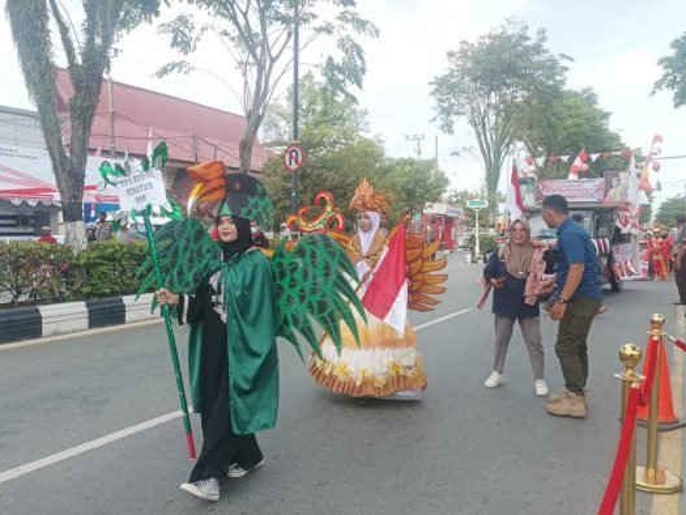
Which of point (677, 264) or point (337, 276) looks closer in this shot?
point (337, 276)

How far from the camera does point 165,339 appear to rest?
357 inches

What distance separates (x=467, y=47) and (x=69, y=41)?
67.8 ft

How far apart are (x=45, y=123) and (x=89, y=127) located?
2.46ft

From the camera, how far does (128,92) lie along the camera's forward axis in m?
31.1

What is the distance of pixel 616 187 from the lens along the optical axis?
56.6ft

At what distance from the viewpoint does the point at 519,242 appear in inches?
248

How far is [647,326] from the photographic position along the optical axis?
10.6m

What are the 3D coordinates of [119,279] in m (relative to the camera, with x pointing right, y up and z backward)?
(-3.69, -0.36, -11.16)

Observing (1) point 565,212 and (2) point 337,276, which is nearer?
(2) point 337,276

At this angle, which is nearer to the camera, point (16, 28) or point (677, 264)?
point (16, 28)

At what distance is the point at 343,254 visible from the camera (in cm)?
398

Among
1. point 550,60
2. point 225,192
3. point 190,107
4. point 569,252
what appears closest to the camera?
point 225,192

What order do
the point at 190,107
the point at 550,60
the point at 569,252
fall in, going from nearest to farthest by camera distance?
the point at 569,252 → the point at 550,60 → the point at 190,107

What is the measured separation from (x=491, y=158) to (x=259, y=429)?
1055 inches

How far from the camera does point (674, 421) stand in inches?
211

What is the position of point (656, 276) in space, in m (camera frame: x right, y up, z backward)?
(9.71, -0.59, -21.53)

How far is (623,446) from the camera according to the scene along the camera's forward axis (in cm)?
294

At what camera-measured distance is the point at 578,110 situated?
121 ft

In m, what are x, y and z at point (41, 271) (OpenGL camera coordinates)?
(-4.48, -0.20, -10.01)

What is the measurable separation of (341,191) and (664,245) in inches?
433

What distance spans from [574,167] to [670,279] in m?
5.36

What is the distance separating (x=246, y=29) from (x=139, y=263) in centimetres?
639
